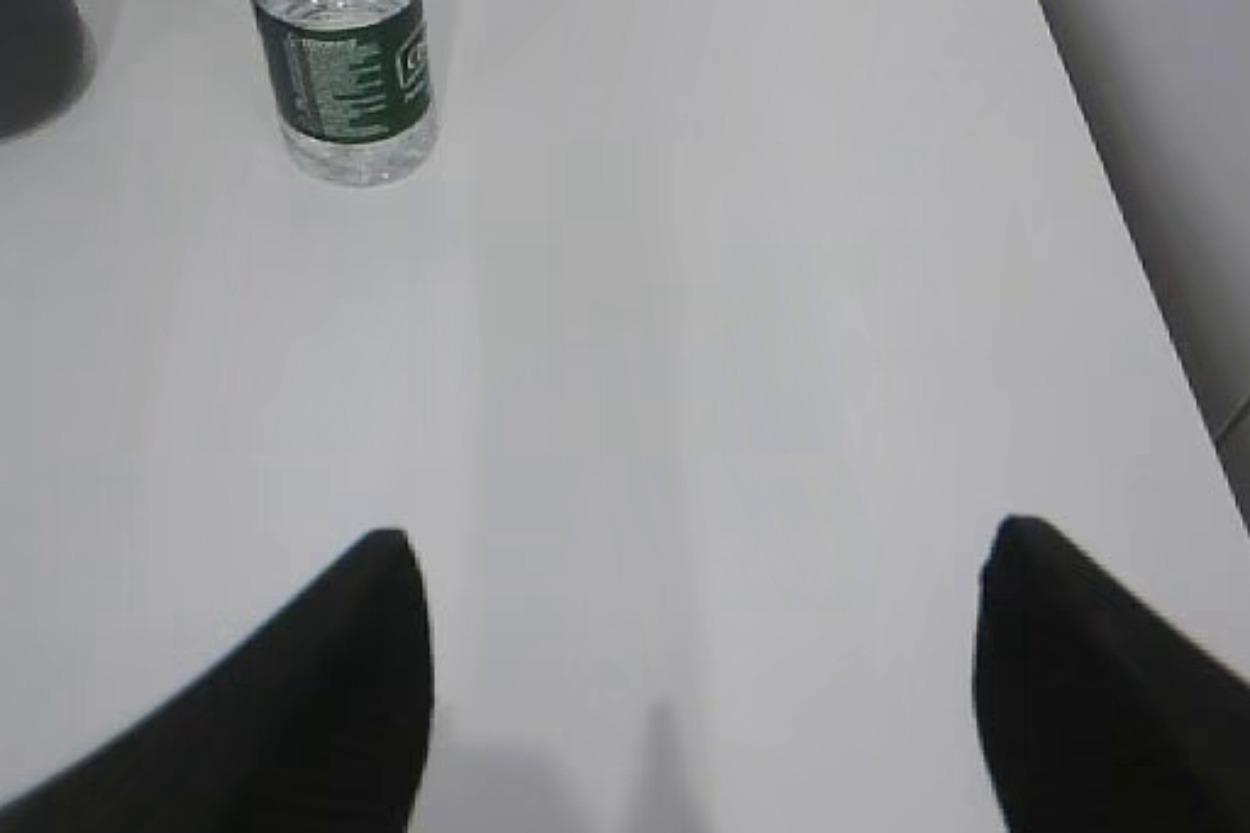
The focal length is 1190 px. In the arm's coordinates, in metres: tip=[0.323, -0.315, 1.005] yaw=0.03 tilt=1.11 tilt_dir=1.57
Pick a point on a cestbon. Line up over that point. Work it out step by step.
Cestbon: at (343, 37)
Going straight down, the gripper lands: below the picture
Error right in the picture ≈ -0.111 m
Error up in the picture ≈ 0.297 m
Picture right, in the arm's axes = (cos(yaw), sin(yaw)) = (cos(0.03), sin(0.03)) = (1.000, 0.030)
Picture up, in the arm's axes = (-sin(yaw), cos(yaw)) = (-0.030, 1.000)
Move = error right · picture right + error up · picture up = -0.111 · (1.000, 0.030) + 0.297 · (-0.030, 1.000) = (-0.120, 0.294) m
Target = tip + move = (0.323, -0.315) + (-0.120, 0.294) = (0.203, -0.021) m
Length of the move = √((-0.120)² + 0.294²) = 0.318 m
Lined up to begin with (within 0.02 m)? 0.318 ≥ 0.02, so no
